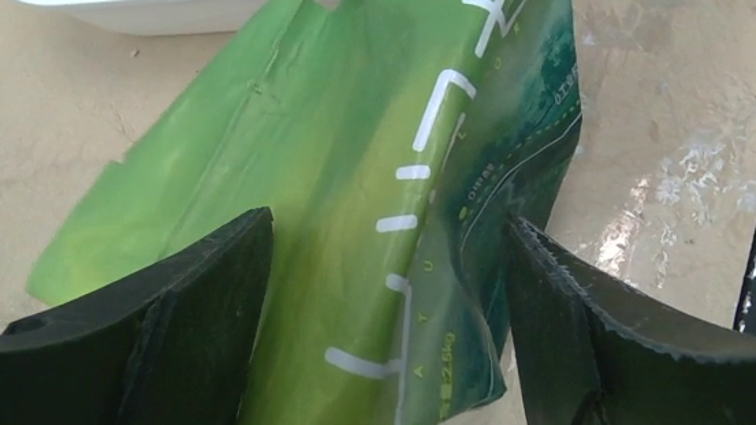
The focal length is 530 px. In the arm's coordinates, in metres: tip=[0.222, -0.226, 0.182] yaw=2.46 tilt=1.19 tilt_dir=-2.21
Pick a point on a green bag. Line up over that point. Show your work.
Green bag: at (408, 115)
Going straight down, the gripper lands at: (385, 227)
Error right in the image ≈ 0.010 m
Error up in the image ≈ 0.021 m
Image right, in the arm's axes = (cos(yaw), sin(yaw)) = (cos(2.46), sin(2.46)) = (-0.777, 0.630)
Image up, in the arm's axes = (-sin(yaw), cos(yaw)) = (-0.630, -0.777)
Move = error right × image right + error up × image up = 0.010 × (-0.777, 0.630) + 0.021 × (-0.630, -0.777) = (-0.021, -0.010) m
Target = tip + move = (0.222, -0.226) + (-0.021, -0.010) = (0.201, -0.236) m
Distance to move = √((-0.021)² + (-0.010)²) = 0.023 m
Lined up already (within 0.02 m)? 0.023 ≥ 0.02, so no
